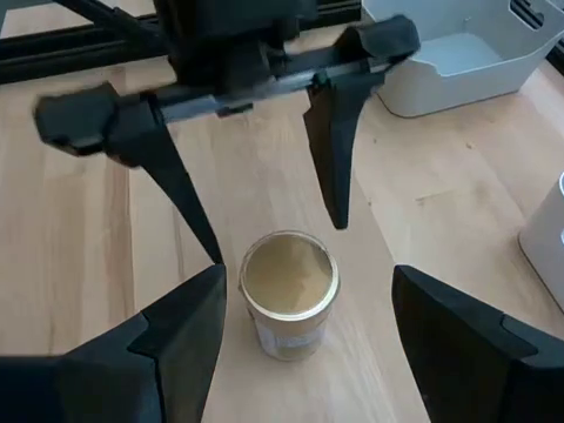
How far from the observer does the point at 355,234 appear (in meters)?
0.363

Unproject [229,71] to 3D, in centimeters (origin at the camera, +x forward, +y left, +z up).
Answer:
(17.3, 2.4, 6.4)

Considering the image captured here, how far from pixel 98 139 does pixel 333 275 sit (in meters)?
0.144

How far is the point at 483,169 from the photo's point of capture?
1.318 ft

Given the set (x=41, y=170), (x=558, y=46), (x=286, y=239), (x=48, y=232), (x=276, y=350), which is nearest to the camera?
(x=286, y=239)

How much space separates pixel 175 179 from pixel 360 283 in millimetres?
214

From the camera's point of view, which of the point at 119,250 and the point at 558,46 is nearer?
the point at 119,250

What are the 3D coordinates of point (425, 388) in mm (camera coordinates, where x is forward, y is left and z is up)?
(86, -32, -40)

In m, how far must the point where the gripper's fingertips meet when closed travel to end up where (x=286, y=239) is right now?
0.129

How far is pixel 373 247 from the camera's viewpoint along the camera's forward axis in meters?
0.356

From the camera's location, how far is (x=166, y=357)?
6.1cm

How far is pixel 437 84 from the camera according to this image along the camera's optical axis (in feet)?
1.313

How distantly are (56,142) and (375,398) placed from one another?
0.271 m

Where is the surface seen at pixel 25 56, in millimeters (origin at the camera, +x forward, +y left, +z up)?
(504, 348, 209)

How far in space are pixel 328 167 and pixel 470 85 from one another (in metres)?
0.305

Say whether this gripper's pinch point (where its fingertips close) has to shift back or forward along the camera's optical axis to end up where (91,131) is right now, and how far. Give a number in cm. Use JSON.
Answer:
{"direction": "forward", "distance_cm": 4.7}

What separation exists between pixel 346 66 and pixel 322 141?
40mm

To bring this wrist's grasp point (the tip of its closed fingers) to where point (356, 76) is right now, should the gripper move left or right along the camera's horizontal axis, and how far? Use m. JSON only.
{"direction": "right", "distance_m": 0.029}

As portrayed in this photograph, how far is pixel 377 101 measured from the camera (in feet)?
1.507

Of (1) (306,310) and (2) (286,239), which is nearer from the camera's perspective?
(1) (306,310)

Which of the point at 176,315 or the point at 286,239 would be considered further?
the point at 286,239

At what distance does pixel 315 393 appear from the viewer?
29.0cm

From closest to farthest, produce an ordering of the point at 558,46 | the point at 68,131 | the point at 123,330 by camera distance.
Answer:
the point at 123,330, the point at 68,131, the point at 558,46

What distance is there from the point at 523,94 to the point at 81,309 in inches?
21.08

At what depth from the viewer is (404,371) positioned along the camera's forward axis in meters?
0.297

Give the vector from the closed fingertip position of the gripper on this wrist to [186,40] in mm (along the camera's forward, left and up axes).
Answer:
(50, 49, 91)

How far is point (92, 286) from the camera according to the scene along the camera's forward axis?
13.37 inches
